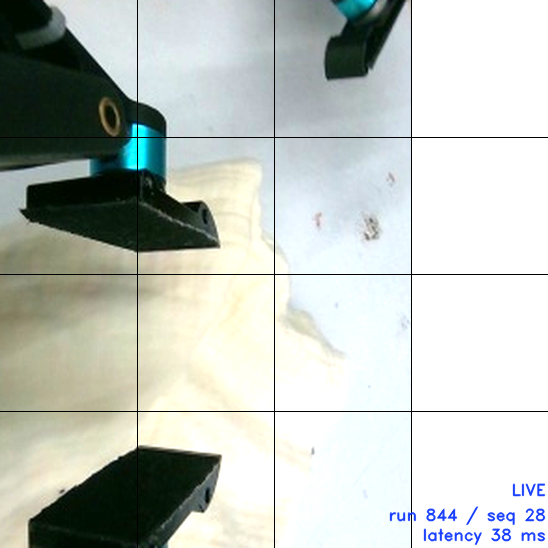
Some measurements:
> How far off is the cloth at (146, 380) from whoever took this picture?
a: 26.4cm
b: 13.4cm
b
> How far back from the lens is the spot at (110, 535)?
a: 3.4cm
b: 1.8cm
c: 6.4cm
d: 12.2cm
c
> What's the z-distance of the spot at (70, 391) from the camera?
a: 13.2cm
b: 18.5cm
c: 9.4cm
a
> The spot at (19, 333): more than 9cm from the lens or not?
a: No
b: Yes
b
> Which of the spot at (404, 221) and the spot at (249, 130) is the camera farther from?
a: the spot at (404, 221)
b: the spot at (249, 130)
a
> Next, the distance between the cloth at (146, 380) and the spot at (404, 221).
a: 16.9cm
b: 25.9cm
b
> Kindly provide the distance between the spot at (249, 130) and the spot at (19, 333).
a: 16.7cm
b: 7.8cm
a
